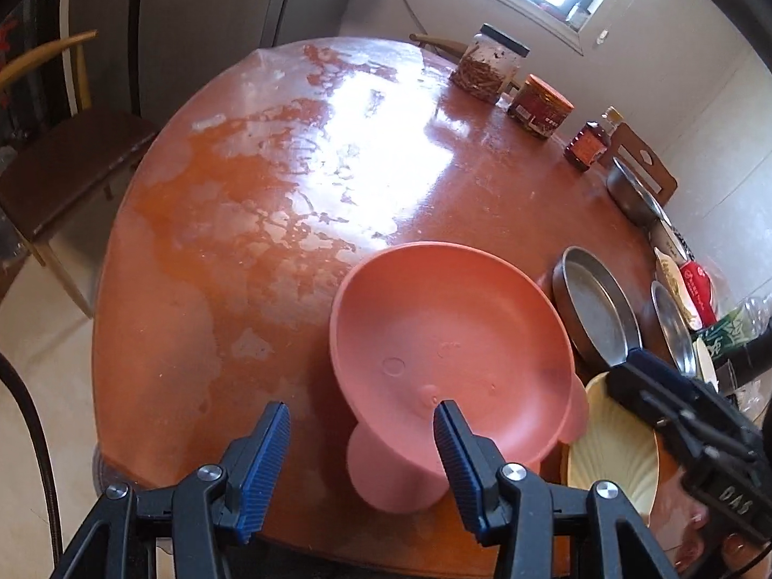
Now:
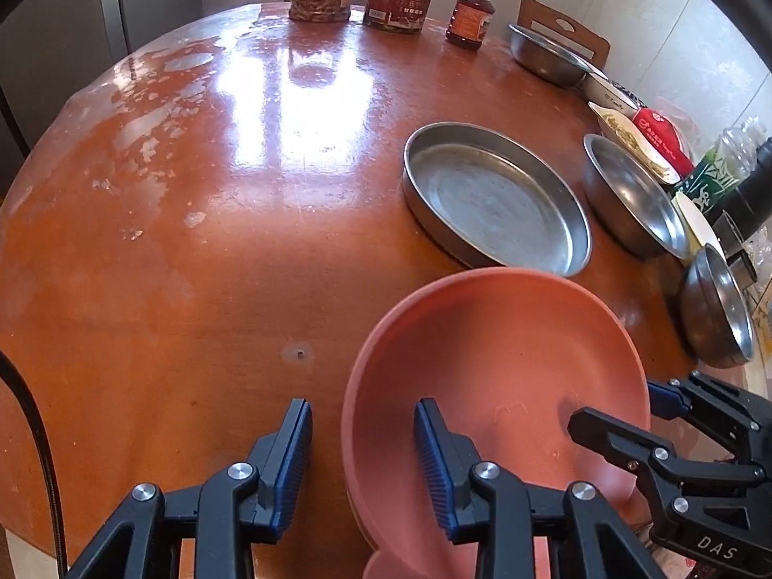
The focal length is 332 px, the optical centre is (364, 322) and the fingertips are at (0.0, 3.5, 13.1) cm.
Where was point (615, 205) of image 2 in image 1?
[659, 338]
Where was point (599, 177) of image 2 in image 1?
[655, 317]
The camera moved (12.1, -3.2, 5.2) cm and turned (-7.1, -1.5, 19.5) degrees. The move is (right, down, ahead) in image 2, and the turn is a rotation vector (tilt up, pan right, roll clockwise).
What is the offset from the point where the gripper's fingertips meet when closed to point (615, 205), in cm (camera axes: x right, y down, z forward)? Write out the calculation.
Match in image 1: (659, 338)
Lens distortion: too large to triangulate
Estimated depth ≈ 19.5 cm
Right of the camera ≈ 19.9 cm
Down from the camera ≈ -9.3 cm
From the fingertips = (right, down, depth) − fingertips = (19.9, -9.3, 19.5) − (0.0, 3.5, 13.1) = (19.9, -12.8, 6.4) cm
Is that point where the fingertips would close? no
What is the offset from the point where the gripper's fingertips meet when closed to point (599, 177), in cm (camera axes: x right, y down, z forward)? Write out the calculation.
Match in image 1: (655, 317)
Lens distortion: too large to triangulate
Estimated depth ≈ 19.7 cm
Right of the camera ≈ 18.8 cm
Down from the camera ≈ -11.6 cm
From the fingertips = (right, down, depth) − fingertips = (18.8, -11.6, 19.7) − (0.0, 3.5, 13.1) = (18.8, -15.1, 6.6) cm
Is that point where the fingertips would close? no
